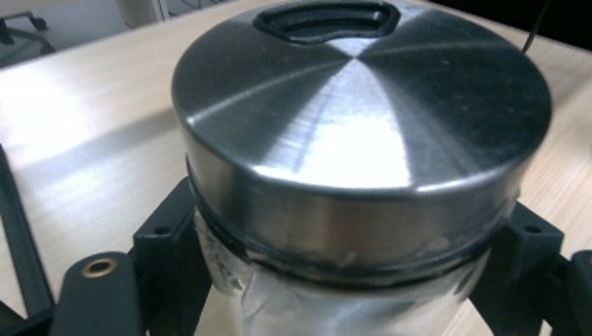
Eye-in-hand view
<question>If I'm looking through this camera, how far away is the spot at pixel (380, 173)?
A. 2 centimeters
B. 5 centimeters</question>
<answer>B</answer>
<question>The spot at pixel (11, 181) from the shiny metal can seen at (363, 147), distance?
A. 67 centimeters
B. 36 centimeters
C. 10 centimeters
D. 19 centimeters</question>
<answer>B</answer>
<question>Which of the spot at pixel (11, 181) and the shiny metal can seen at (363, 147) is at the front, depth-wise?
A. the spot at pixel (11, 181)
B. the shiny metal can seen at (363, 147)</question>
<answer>B</answer>
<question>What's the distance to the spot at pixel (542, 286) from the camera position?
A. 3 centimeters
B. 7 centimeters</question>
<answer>B</answer>
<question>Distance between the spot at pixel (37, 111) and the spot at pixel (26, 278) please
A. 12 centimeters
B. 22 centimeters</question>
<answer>B</answer>
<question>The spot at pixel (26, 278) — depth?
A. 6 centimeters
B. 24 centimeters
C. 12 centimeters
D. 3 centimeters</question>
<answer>B</answer>
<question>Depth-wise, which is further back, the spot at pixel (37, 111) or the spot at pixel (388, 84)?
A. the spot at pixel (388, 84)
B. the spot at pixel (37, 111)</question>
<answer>B</answer>
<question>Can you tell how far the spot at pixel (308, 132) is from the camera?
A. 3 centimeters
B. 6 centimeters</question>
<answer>B</answer>
